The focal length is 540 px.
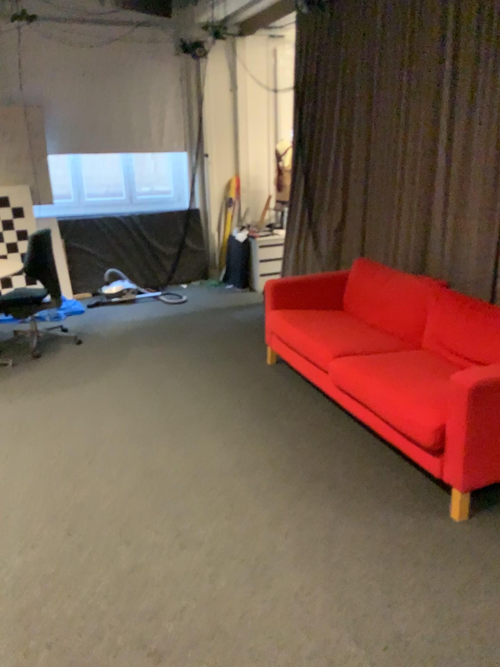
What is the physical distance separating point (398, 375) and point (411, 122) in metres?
2.04

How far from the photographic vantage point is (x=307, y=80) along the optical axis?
4.86 meters

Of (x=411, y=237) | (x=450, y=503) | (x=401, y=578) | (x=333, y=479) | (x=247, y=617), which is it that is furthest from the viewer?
(x=411, y=237)

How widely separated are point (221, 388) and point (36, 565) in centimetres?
176

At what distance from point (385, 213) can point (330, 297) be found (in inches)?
32.8

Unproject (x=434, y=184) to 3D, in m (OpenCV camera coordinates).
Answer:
(1.26, -0.95, 3.69)

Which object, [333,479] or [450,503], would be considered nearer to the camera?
[450,503]

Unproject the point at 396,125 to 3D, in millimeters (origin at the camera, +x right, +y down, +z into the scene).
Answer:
(1070, -1464, 3969)

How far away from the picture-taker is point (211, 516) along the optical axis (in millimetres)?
2359

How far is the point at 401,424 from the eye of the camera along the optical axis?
97.0 inches

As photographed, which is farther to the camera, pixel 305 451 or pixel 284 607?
pixel 305 451

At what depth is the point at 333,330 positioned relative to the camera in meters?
3.44

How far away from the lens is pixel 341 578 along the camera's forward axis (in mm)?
2002

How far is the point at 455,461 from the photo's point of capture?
86.1 inches

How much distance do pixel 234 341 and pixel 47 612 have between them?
2873 millimetres

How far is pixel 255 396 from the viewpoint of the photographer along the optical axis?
139 inches

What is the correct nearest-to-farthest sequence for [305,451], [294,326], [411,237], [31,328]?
[305,451], [294,326], [411,237], [31,328]

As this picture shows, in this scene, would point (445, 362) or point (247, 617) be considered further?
point (445, 362)

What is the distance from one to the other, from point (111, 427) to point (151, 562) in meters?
1.20

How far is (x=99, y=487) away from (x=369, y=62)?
3556mm

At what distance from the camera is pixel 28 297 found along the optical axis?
442cm

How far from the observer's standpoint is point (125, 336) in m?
4.72

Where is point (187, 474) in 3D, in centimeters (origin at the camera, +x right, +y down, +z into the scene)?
(-30, 73, 268)
